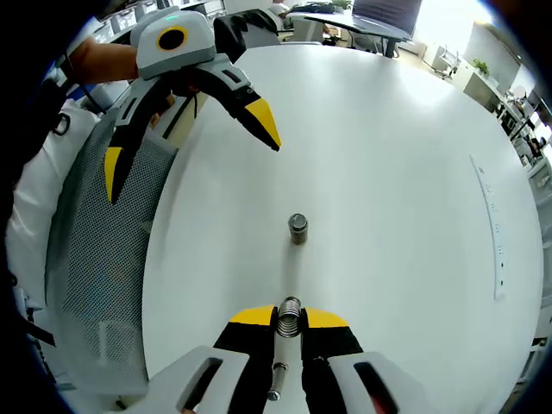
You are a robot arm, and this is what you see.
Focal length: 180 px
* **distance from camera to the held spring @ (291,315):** 10.2 centimetres
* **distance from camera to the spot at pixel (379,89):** 28.1 centimetres
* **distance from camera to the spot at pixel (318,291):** 17.7 centimetres
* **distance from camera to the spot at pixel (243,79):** 12.4 centimetres
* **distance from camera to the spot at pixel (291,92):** 28.1 centimetres
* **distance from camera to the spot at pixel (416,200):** 19.8 centimetres
